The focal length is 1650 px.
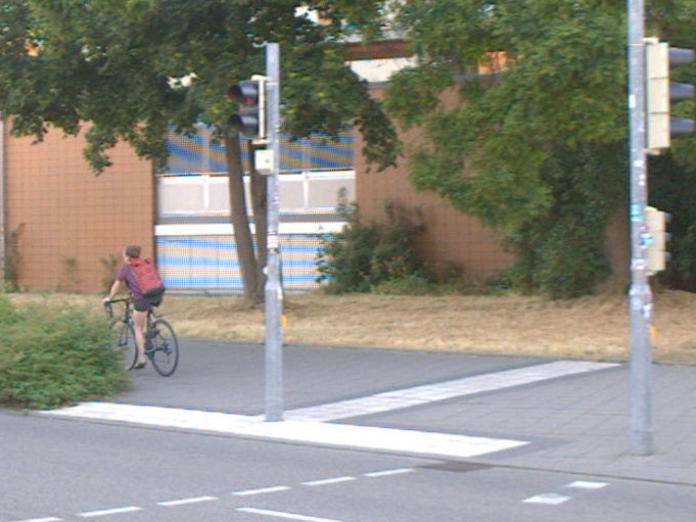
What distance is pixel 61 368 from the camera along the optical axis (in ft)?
59.1

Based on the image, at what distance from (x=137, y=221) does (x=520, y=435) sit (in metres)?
29.1

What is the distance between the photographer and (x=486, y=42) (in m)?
21.9

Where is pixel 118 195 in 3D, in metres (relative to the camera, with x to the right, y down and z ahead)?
(-6.02, -1.62, 42.87)

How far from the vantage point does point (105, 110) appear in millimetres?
28453

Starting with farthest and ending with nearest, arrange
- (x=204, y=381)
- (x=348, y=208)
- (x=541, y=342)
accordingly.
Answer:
1. (x=348, y=208)
2. (x=541, y=342)
3. (x=204, y=381)

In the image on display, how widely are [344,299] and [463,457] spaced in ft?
57.7

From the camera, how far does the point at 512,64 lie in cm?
2188

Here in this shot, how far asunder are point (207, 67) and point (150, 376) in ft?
17.0

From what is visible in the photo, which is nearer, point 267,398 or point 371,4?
point 267,398

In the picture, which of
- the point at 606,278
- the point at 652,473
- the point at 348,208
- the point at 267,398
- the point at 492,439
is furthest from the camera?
the point at 348,208

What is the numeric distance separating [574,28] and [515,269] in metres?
16.1

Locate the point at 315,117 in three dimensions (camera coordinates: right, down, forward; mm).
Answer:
(-484, -2022, 24523)

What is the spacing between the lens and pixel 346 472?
488 inches

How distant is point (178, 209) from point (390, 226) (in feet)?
21.4

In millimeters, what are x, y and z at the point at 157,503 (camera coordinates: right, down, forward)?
(-1257, 1531, 10877)

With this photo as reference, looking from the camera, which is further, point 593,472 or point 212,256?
point 212,256

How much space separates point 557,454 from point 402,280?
76.8 feet

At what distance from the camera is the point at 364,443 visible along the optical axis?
561 inches

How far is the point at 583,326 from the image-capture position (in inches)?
915

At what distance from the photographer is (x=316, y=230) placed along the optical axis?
40452mm

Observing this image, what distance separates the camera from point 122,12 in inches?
843

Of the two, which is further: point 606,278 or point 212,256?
point 212,256
